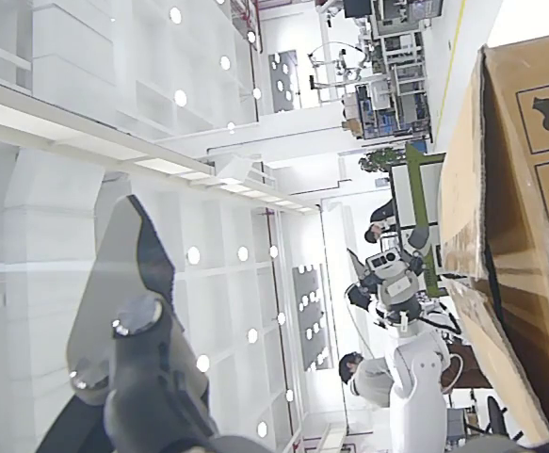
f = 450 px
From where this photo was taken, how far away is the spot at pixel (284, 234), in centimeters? I'd estimate 788.8 cm.
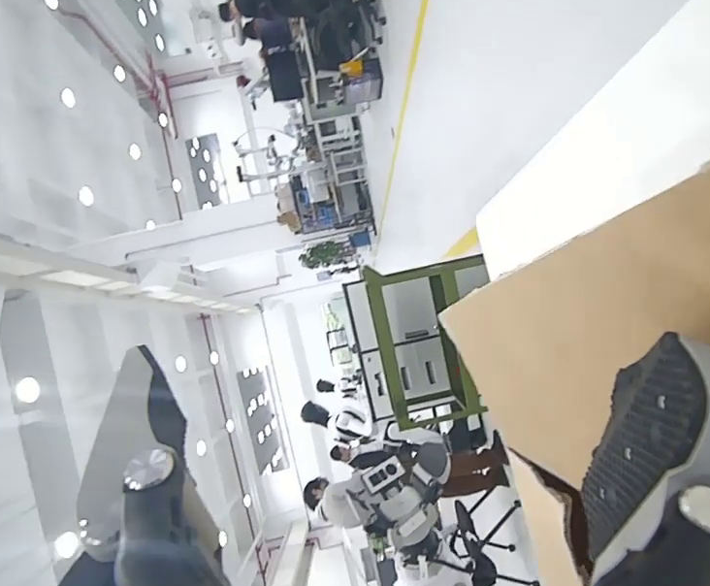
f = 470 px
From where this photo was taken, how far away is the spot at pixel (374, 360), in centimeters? I'd estimate 224.3 cm.
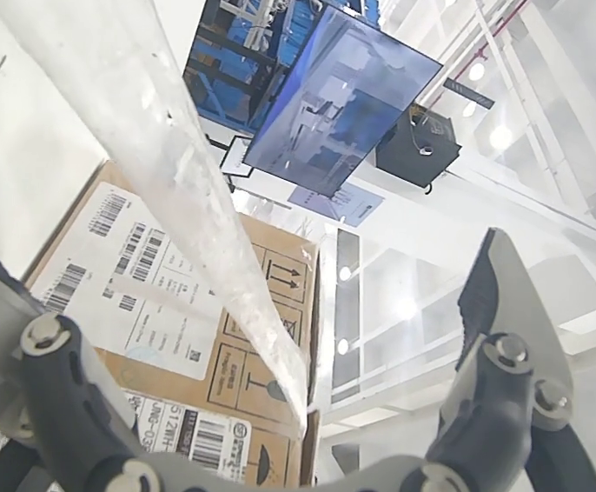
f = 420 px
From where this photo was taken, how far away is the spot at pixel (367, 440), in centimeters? I'd estimate 518.6 cm.
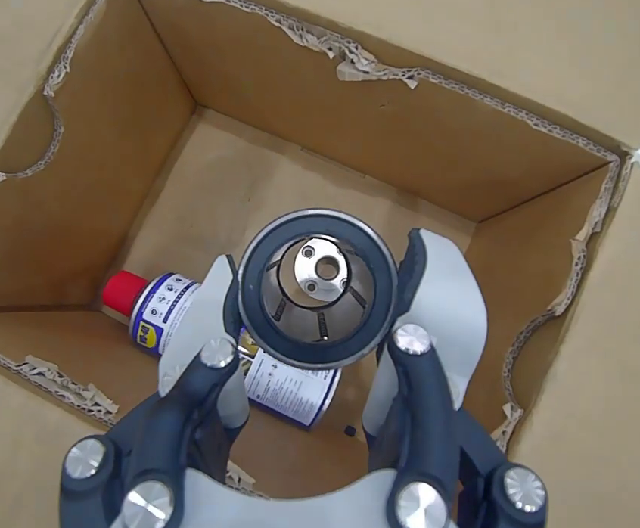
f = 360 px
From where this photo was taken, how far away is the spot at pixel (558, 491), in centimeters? I'd estimate 17.2 cm.
